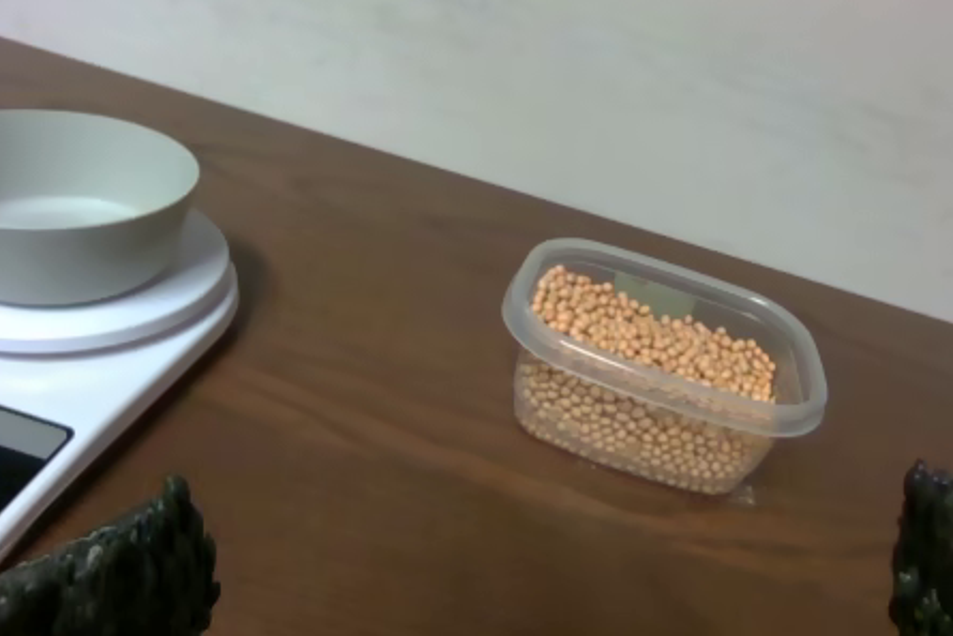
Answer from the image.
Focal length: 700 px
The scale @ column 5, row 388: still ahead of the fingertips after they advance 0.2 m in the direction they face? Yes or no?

no

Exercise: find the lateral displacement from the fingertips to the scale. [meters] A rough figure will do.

left: 0.22 m

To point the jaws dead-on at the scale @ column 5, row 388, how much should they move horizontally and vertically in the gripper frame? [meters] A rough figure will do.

left: 0.22 m, down: 0.08 m

